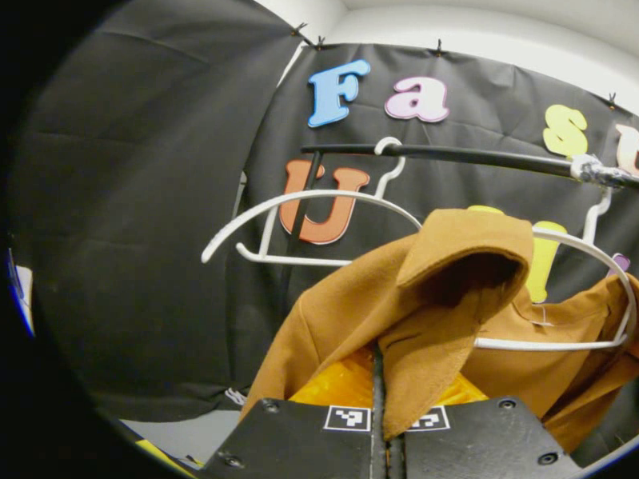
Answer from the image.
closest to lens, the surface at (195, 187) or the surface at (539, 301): The surface at (539, 301)
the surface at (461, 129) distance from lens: 66 cm
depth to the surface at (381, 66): 78 cm
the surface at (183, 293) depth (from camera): 84 cm
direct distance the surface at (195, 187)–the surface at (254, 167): 25 cm
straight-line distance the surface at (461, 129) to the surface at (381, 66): 45 cm
